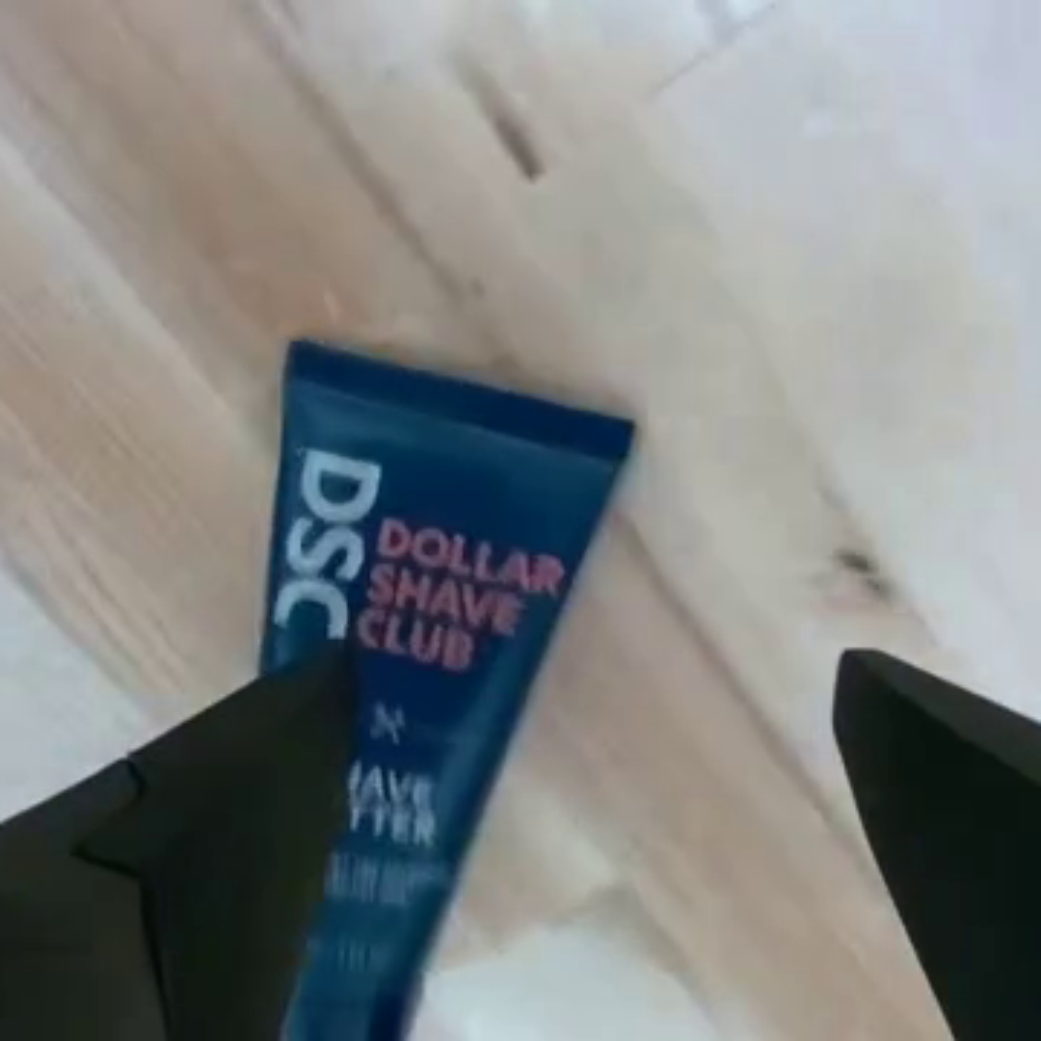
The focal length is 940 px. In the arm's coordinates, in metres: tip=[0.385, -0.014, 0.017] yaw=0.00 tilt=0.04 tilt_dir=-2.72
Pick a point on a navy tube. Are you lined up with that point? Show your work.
Navy tube: pixel (403, 672)
Spot straight below the gripper: (592, 583)
Gap right in the picture ≈ -0.025 m
Gap up in the picture ≈ -0.007 m
Picture right, in the arm's axes = (cos(yaw), sin(yaw)) = (cos(0.00), sin(0.00)) = (1.000, 0.000)
Picture up, in the arm's axes = (-sin(yaw), cos(yaw)) = (0.000, 1.000)
Move = gap right * picture right + gap up * picture up = -0.025 * (1.000, 0.000) + (-0.007) * (0.000, 1.000) = (-0.025, -0.007) m
Goal = tip + move = (0.385, -0.014) + (-0.025, -0.007) = (0.360, -0.021) m
Distance to move = sqrt((-0.025)^2 + (-0.007)^2) = 0.026 m
Lined up (within 0.02 m)? 0.026 >= 0.02, so no
